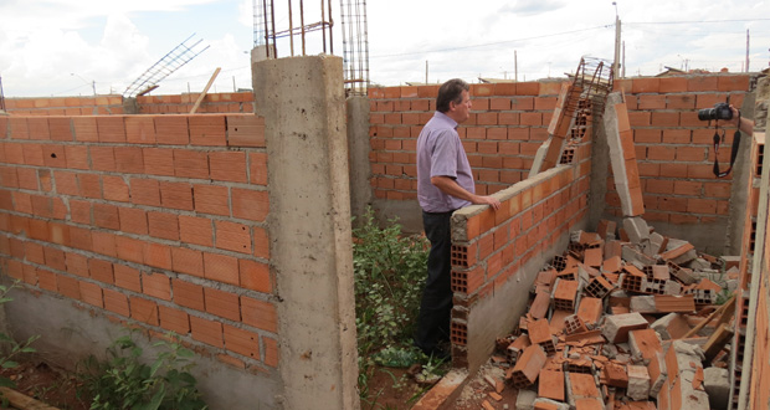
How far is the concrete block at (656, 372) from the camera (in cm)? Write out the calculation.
Endpoints: (654, 355), (657, 395)
Actual size ~ 24.7 cm
Size in the image = sqrt((657 - 654)**2 + (395 - 355)**2) = 40 px
Focal length ~ 530 px
Depth = focal length * actual size / size in the image = 530 * 24.7 / 40 = 327.3 cm
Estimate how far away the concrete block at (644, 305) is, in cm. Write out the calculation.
Endpoints: (629, 304), (655, 303)
Actual size ~ 20.9 cm
Size in the image = sqrt((655 - 629)**2 + (304 - 303)**2) = 26 px
Depth = focal length * actual size / size in the image = 530 * 20.9 / 26 = 426.0 cm
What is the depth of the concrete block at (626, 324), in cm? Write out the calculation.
Endpoints: (601, 329), (648, 324)
Actual size ~ 33.4 cm
Size in the image = sqrt((648 - 601)**2 + (329 - 324)**2) = 47 px
Depth = focal length * actual size / size in the image = 530 * 33.4 / 47 = 376.6 cm
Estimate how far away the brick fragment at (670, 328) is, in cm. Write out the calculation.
Endpoints: (656, 332), (686, 316)
Actual size ~ 24.7 cm
Size in the image = sqrt((686 - 656)**2 + (332 - 316)**2) = 34 px
Depth = focal length * actual size / size in the image = 530 * 24.7 / 34 = 385.0 cm
